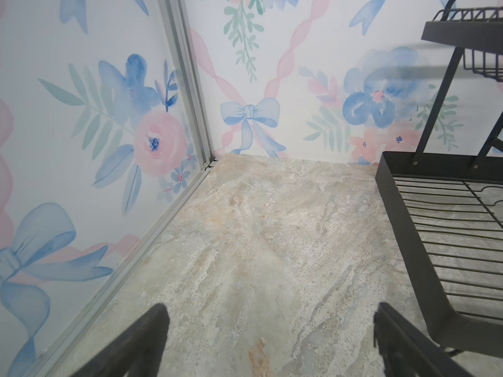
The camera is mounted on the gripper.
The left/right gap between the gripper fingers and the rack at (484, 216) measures 34cm right.
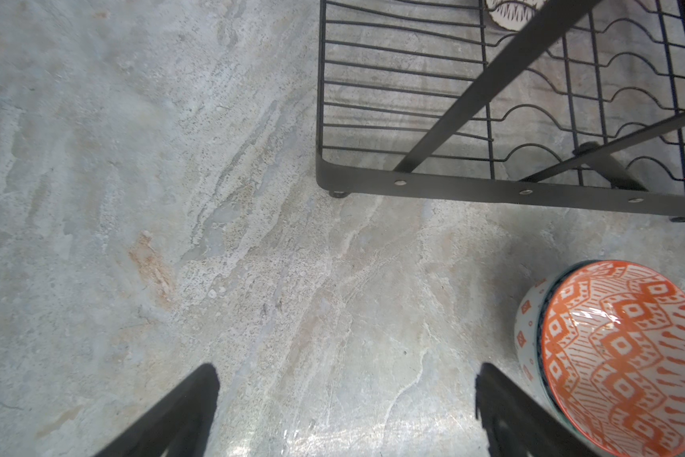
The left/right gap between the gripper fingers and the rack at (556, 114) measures 22cm right.
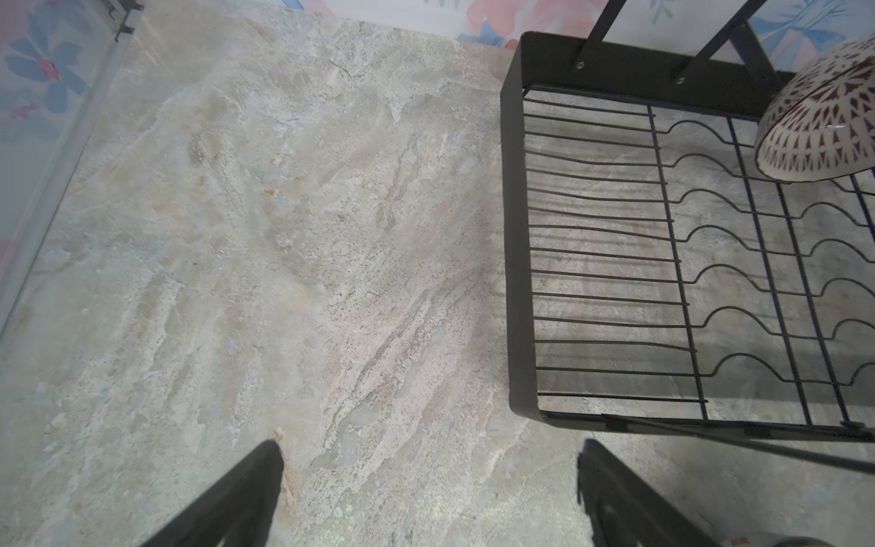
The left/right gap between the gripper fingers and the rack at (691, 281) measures 24cm right.
